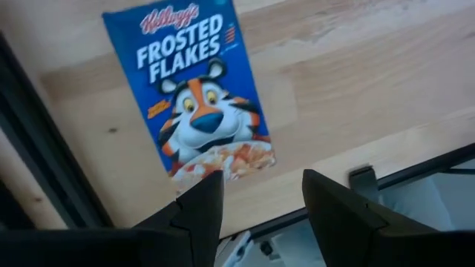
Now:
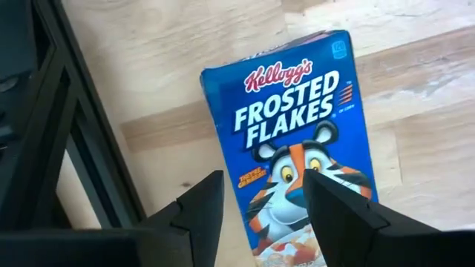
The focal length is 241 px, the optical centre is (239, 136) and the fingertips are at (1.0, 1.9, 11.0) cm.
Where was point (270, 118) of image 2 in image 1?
[168, 56]
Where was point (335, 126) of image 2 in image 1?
[223, 62]
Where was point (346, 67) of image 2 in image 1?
[227, 11]
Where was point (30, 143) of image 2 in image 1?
out of view
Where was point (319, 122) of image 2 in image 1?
[210, 59]
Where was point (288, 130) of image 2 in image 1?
[185, 66]
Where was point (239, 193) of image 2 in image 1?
[149, 123]
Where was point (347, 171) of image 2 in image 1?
[239, 100]
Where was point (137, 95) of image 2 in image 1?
[51, 45]
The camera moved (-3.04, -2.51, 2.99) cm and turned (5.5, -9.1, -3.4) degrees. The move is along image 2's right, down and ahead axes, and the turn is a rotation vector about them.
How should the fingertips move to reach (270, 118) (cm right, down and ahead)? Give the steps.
Same point in image 1: (168, 56)
Lens distortion: small
Without the rotation = (168, 56) rotated by (-5.5, 9.1, 3.4) degrees = (213, 80)
Shift in x = 213 − 270 = -57 px
Pixels from centre = 213 − 239 = -26 px
Depth = (focal length × move right − pixels from centre × move ahead) ÷ shift = (241 × (-3.04) − (-26) × 2.99) ÷ (-57) = (-732.64 − (-77.74)) ÷ (-57) = -654.9 ÷ (-57) = 11.5 cm
Right of the camera = (x − centre x) × depth ÷ focal length = (270 − 239) × 11.5 ÷ 241 = 1.5 cm
Down from the camera = (y − centre y) × depth ÷ focal length = (118 − 136) × 11.5 ÷ 241 = -0.9 cm
From the fingertips = (right, down, depth) − fingertips = (1.5, -0.9, 11.5) − (1.0, 1.9, 11.0) = (0.5, -2.8, 0.5) cm
Between the fingers? no
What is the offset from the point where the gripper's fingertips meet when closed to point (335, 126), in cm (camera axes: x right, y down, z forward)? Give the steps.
Same point in image 1: (223, 62)
Lens distortion: small
Without the rotation = (223, 62) rotated by (-5.5, 9.1, 3.4) degrees = (265, 87)
Shift in x = 265 − 335 = -70 px
Pixels from centre = 265 − 239 = 26 px
Depth = (focal length × move right − pixels from centre × move ahead) ÷ shift = (241 × (-3.04) − 26 × 2.99) ÷ (-70) = (-732.64 − 77.74) ÷ (-70) = -810.38 ÷ (-70) = 11.6 cm
Right of the camera = (x − centre x) × depth ÷ focal length = (335 − 239) × 11.6 ÷ 241 = 4.6 cm
Down from the camera = (y − centre y) × depth ÷ focal length = (126 − 136) × 11.6 ÷ 241 = -0.5 cm
From the fingertips = (right, down, depth) − fingertips = (4.6, -0.5, 11.6) − (1.0, 1.9, 11.0) = (3.6, -2.4, 0.6) cm
Between the fingers? no
